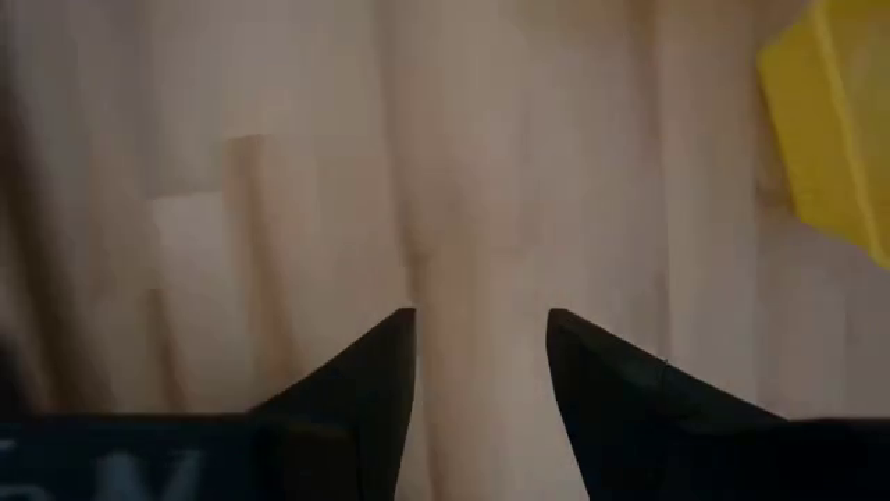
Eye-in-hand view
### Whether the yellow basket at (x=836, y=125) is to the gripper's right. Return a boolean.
True

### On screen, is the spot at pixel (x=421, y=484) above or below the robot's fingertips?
Below

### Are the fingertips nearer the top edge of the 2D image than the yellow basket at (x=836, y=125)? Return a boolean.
False

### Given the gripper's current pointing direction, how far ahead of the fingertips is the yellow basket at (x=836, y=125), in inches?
Approximately 4.0 in

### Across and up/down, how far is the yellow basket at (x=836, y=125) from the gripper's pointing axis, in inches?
Right by 6.1 in / up by 1.7 in

